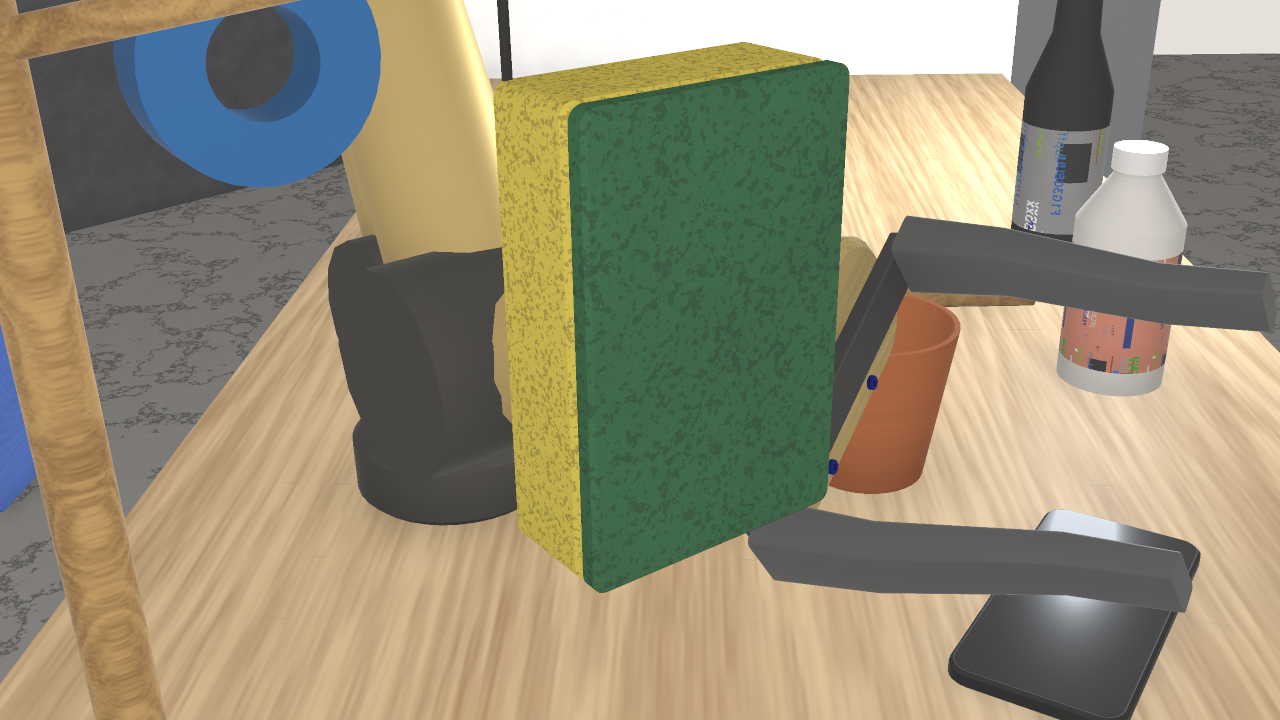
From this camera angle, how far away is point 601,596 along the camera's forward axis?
60.7 centimetres

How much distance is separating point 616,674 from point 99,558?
291 millimetres

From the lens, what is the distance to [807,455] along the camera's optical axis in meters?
0.307

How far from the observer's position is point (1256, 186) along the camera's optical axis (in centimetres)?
351.5

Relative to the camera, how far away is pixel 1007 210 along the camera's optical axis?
1.114 m

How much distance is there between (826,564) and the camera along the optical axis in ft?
1.186

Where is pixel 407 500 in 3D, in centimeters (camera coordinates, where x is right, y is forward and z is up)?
(-11.7, 66.0, -7.1)

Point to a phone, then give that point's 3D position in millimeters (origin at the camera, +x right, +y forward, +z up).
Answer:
(1069, 639), at (183, 558, -119)

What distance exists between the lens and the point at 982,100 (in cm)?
147.4

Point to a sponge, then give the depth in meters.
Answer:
[670, 298], 0.265 meters

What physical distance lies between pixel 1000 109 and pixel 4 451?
62.79 inches

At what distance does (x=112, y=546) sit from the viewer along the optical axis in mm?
304

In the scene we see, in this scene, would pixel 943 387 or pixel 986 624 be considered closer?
pixel 986 624

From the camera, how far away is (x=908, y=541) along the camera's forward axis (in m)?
0.347

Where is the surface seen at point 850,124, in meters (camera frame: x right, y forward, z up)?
(0.223, 1.388, 0.250)

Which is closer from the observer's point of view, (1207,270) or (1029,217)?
(1207,270)

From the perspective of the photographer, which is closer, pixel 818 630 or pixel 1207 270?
pixel 1207 270

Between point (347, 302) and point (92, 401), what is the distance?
0.667 ft

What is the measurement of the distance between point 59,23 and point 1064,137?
0.775m
